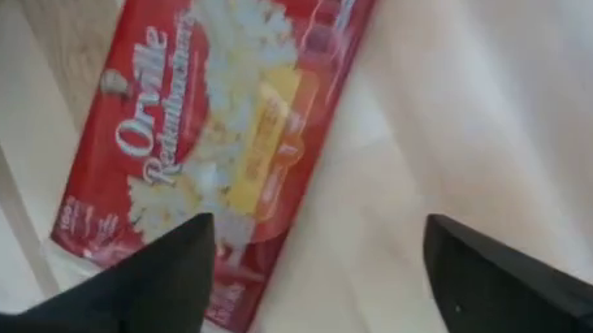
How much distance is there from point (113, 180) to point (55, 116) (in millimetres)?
53

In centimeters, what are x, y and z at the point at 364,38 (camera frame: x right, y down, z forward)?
(2.7, -5.2, 17.1)

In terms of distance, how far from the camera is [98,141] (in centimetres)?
18.2

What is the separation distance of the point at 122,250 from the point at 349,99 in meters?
0.118

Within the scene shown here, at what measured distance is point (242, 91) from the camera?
0.170 meters

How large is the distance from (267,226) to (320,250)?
0.024 m

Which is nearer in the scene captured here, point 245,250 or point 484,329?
point 484,329

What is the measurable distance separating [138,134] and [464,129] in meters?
0.133

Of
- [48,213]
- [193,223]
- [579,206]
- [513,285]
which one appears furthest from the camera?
[48,213]

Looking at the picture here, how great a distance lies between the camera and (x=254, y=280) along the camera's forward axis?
0.174m

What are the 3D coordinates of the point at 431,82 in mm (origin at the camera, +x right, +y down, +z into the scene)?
(53, -33, 167)

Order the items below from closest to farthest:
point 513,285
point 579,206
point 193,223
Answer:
point 513,285
point 193,223
point 579,206

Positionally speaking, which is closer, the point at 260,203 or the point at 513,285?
the point at 513,285

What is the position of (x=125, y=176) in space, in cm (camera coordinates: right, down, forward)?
(-7.5, 0.4, 18.1)

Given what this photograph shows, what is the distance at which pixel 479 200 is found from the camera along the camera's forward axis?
0.536 ft

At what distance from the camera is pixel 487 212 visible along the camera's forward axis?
0.535ft

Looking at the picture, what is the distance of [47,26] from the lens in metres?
0.203

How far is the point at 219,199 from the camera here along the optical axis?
0.568 feet

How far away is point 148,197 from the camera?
0.179m

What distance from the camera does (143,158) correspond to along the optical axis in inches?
7.02

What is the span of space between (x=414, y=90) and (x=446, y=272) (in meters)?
0.092

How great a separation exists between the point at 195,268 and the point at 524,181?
0.428ft
